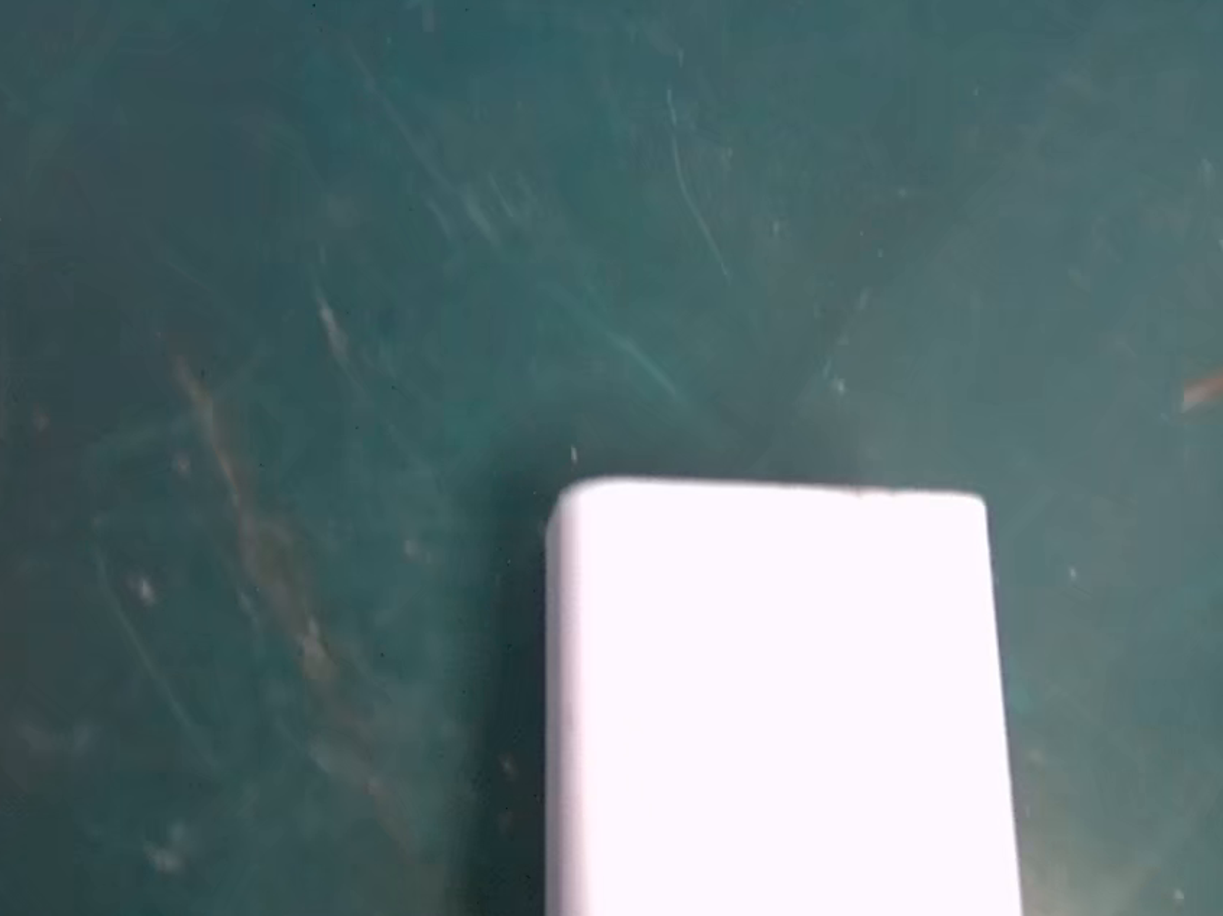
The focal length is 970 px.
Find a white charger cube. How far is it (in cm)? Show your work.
Position in the image: (777, 753)
Edges: (546, 818), (1016, 821)
Apparent size = sqrt((1016 - 546)**2 + (821 - 818)**2) = 470 px
True size ~ 4.8 cm
Depth = focal length * true size / apparent size = 970 * 4.8 / 470 = 9.9 cm
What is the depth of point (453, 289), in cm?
12.7
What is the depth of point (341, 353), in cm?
12.2
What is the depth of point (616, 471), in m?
0.13
